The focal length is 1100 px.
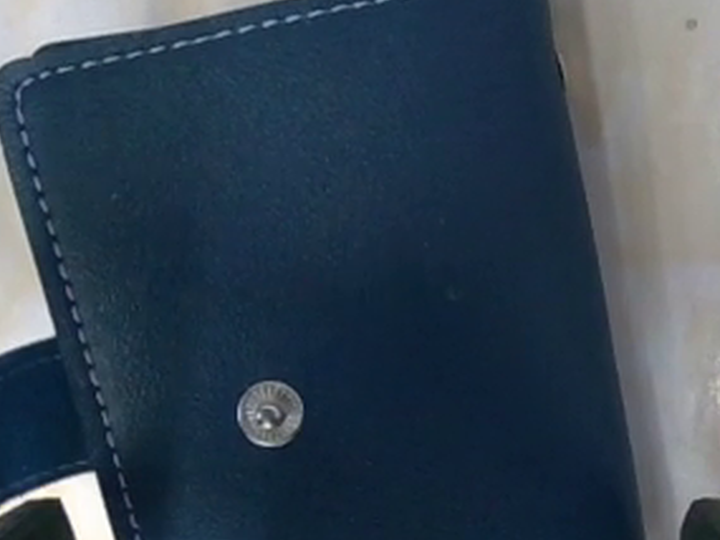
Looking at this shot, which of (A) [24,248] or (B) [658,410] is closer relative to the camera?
(B) [658,410]

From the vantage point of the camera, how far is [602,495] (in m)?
0.148

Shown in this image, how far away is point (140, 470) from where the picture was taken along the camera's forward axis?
149 millimetres

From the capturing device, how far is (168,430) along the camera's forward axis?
148mm

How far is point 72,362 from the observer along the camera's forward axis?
148mm

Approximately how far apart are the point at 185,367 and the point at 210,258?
0.59 inches

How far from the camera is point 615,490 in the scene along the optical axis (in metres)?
0.149

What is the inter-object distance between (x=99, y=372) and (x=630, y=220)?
0.077 m

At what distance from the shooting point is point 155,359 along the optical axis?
0.147 m

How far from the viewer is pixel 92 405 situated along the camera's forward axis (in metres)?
0.148

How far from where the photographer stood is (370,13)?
14.4 cm

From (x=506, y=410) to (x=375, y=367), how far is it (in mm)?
19

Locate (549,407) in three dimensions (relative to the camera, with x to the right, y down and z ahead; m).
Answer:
(0.026, 0.019, 0.147)

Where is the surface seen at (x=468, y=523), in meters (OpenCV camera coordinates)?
(0.015, 0.035, 0.148)

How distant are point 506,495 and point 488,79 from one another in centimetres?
5.6

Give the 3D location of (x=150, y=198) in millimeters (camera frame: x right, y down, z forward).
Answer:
(-27, -9, 146)

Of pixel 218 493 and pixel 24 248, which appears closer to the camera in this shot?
pixel 218 493

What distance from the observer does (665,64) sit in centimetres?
15.1
